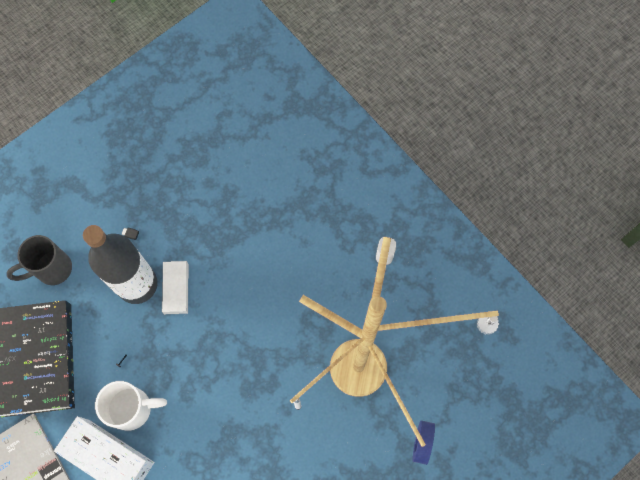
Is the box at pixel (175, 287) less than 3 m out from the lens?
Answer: yes
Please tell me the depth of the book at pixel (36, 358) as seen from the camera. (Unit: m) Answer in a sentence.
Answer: The distance between the lens and the book at pixel (36, 358) is 1.42 m.
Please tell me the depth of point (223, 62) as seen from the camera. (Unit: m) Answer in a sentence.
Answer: As far as I can tell, point (223, 62) is 1.62 m from the camera.
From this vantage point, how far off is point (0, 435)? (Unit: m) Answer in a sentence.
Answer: The camera depth at point (0, 435) is 1.40 m.
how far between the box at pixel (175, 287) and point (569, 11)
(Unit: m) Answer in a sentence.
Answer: The distance from the box at pixel (175, 287) to point (569, 11) is 1.70 m.
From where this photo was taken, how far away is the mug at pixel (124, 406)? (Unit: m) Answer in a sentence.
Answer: The camera is separated from the mug at pixel (124, 406) by 1.42 m.
